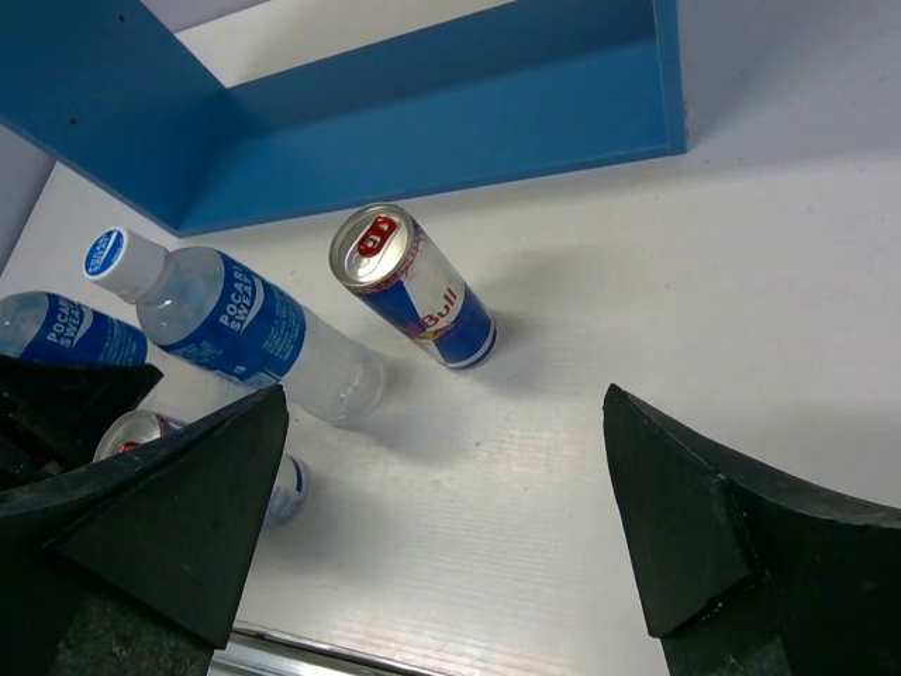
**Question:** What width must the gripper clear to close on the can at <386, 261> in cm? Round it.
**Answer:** About 5cm.

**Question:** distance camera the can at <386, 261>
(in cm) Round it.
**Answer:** About 29cm.

